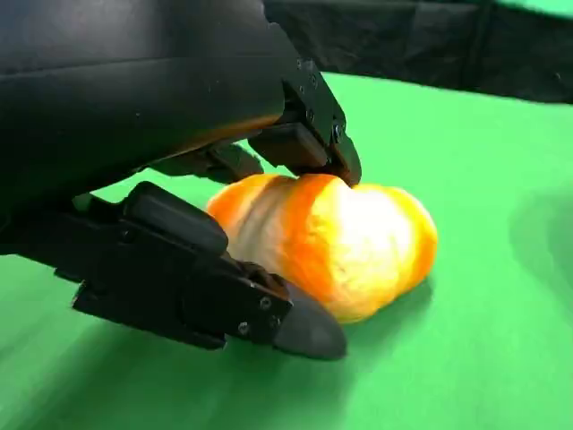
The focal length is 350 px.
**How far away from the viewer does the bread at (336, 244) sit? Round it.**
Roughly 5 inches from the viewpoint.

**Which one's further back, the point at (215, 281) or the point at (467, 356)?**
The point at (467, 356) is farther.

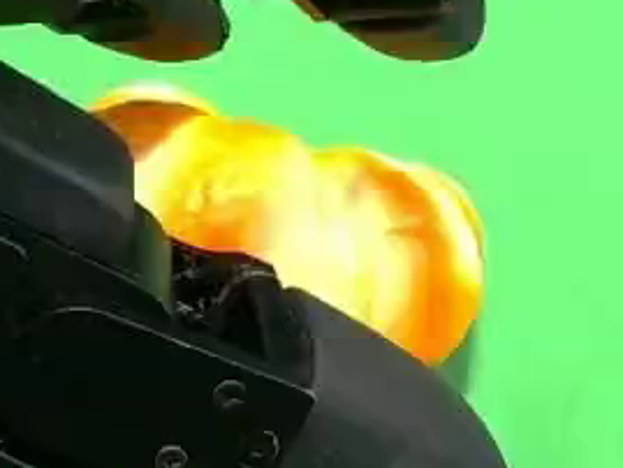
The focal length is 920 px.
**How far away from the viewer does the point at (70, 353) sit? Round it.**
Roughly 3 inches from the viewpoint.

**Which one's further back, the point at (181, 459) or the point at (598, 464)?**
The point at (598, 464) is farther.

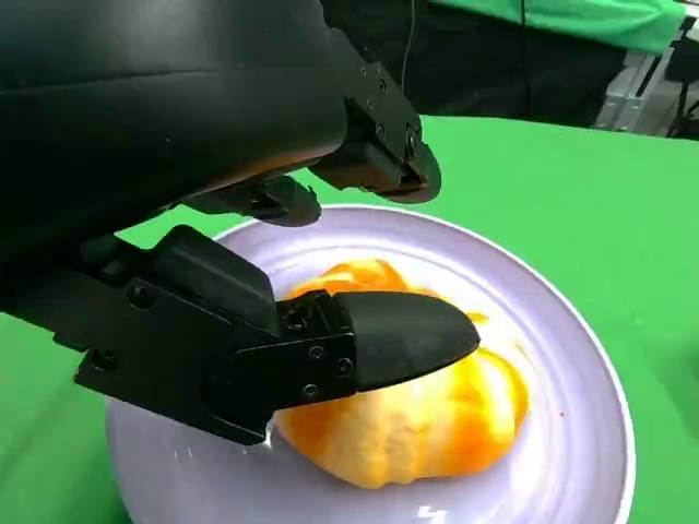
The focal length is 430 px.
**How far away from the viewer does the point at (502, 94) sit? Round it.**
Roughly 31 inches from the viewpoint.

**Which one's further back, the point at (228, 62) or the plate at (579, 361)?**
The plate at (579, 361) is farther.

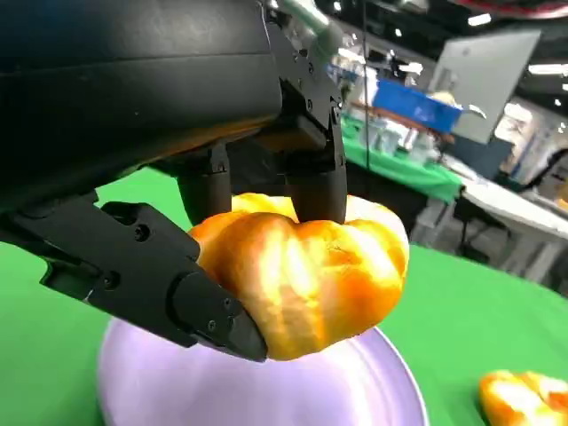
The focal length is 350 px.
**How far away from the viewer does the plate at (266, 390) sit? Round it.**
Roughly 8 inches from the viewpoint.

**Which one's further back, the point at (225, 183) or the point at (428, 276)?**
The point at (428, 276) is farther.

